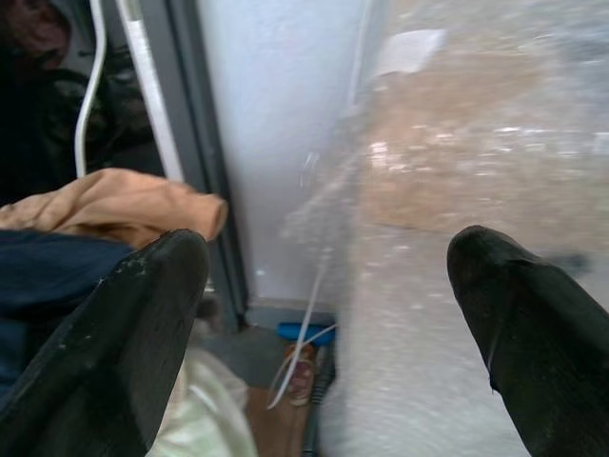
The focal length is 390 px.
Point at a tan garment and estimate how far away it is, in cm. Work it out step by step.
Pixel: (115, 200)
Endpoints: (36, 195), (224, 223)
Size in the image = sqrt((224 - 36)^2 + (223 - 195)^2) = 190 px
Real size: about 18.1 cm
Depth = focal length * real size / size in the image = 390 * 18.1 / 190 = 37.2 cm
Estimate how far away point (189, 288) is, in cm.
9.1
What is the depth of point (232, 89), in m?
0.66
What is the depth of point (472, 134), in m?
0.16
